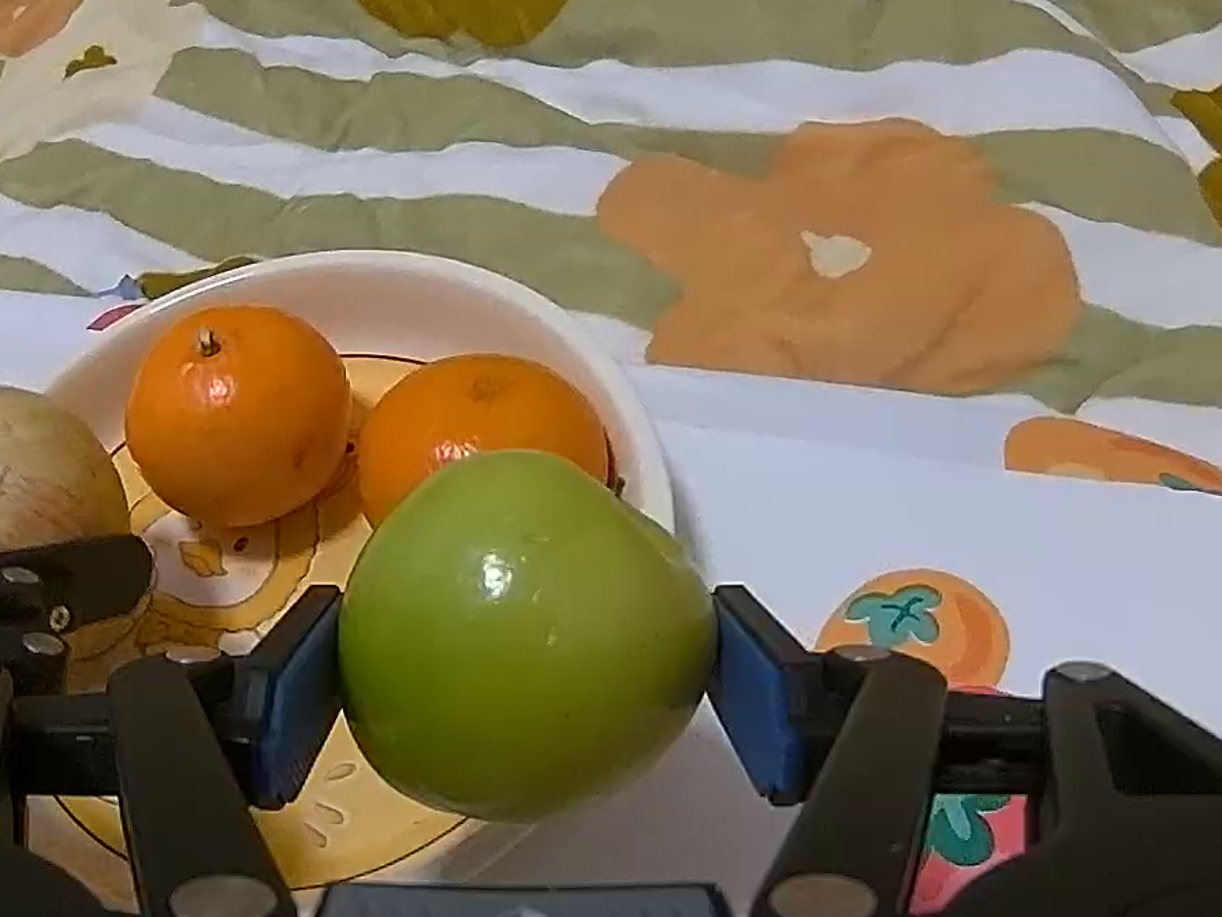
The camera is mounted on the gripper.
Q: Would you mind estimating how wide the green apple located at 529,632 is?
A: A gripper closing on the green apple located at 529,632 needs an opening of about 1.8 inches.
